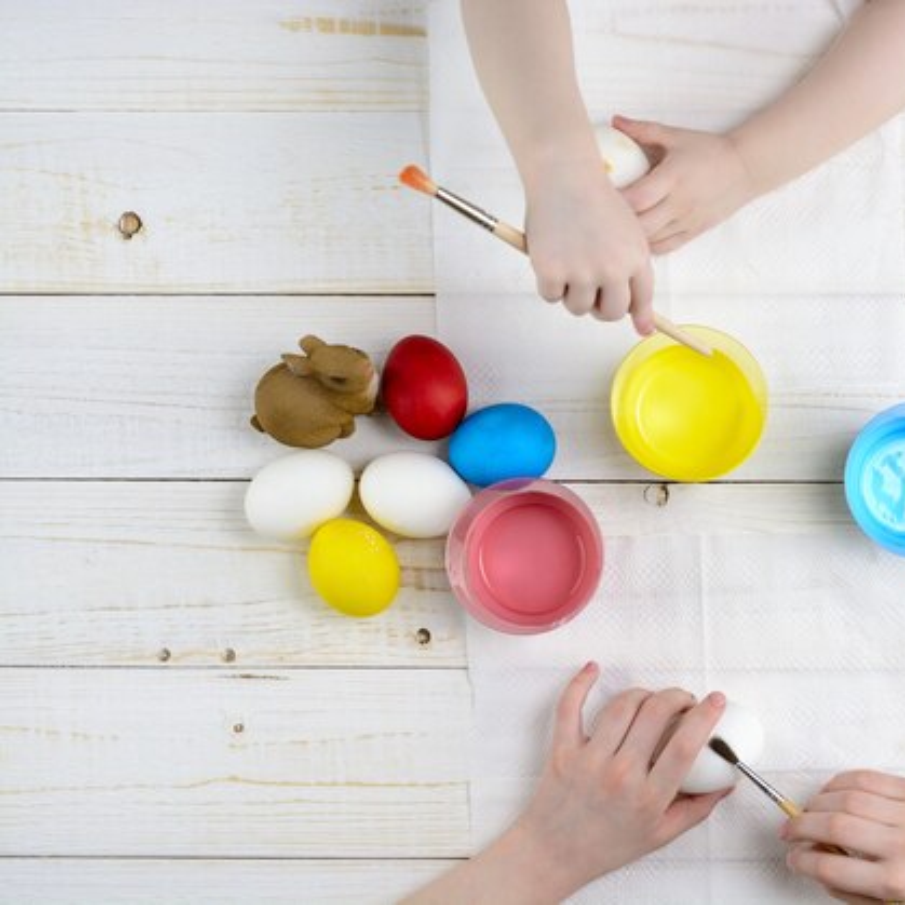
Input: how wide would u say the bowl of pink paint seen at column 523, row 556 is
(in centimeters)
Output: Around 8.0 centimeters
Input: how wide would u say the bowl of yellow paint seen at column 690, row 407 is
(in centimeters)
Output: Around 8.0 centimeters
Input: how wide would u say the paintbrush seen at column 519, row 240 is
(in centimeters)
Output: Around 0.8 centimeters
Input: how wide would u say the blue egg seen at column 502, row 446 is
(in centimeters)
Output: Around 3.7 centimeters
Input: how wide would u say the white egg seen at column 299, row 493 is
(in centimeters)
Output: Around 4.2 centimeters
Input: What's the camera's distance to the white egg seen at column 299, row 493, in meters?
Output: Around 1.051 meters
